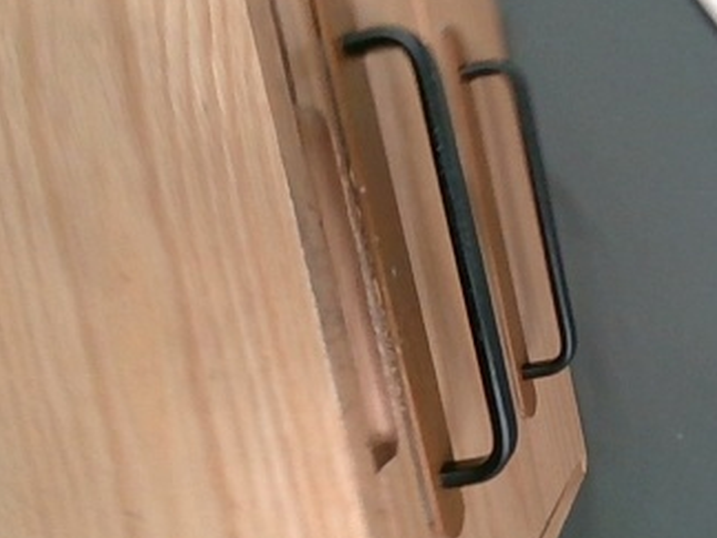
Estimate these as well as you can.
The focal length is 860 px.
which one closer to camera, pixel [445, 277] or pixel [226, 406]?
A. pixel [226, 406] B. pixel [445, 277]

A.

What distance separates pixel [634, 302] from the camera?
A. 13.4 inches B. 21.8 inches

B.

Compute the norm of the vector from pixel [164, 193] to pixel [291, 160].
A. 1.7 inches B. 2.5 inches

A.

